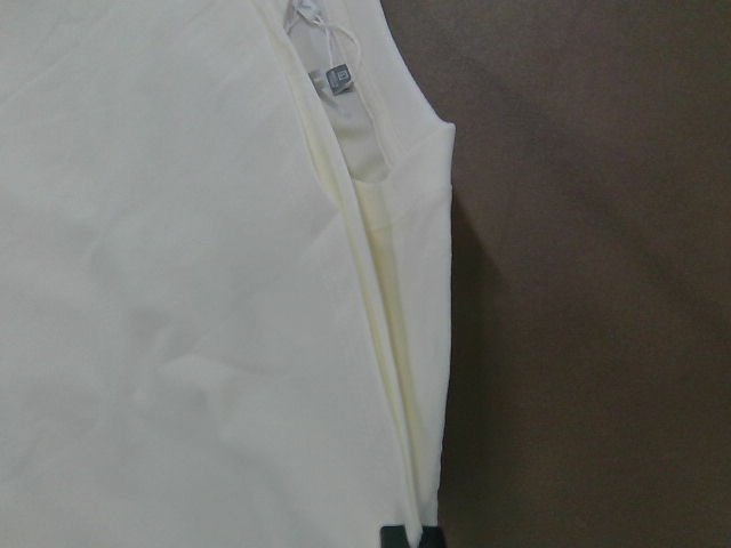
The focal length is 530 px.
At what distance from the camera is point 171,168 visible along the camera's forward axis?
281mm

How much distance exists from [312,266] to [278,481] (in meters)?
0.092

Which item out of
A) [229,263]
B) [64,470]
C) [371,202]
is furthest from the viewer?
[64,470]

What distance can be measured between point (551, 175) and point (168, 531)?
0.241m

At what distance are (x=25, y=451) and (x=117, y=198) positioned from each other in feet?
0.494

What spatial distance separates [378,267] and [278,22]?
0.147 m

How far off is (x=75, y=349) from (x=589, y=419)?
0.262 meters

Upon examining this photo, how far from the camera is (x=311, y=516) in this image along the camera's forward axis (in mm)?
210

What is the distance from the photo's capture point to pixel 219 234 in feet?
0.856

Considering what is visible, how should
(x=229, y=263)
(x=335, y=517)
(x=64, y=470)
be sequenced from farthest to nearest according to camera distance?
1. (x=64, y=470)
2. (x=229, y=263)
3. (x=335, y=517)

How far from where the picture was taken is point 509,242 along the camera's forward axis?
230 millimetres

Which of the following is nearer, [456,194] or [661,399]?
[661,399]

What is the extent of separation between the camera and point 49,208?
309 millimetres

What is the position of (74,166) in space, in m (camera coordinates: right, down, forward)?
(-0.171, -0.062, 0.309)

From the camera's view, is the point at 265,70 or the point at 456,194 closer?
the point at 456,194

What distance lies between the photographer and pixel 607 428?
209 mm

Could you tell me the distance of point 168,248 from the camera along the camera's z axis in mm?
274

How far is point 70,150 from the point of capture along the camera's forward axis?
31.2 cm

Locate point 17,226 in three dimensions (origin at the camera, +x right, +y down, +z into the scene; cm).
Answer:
(-20.9, -2.7, 31.5)

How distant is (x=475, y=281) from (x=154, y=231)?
6.66 inches

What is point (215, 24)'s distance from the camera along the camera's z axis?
0.930 ft

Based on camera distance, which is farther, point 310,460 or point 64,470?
point 64,470

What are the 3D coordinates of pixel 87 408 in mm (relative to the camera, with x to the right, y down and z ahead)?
(-149, 73, 282)
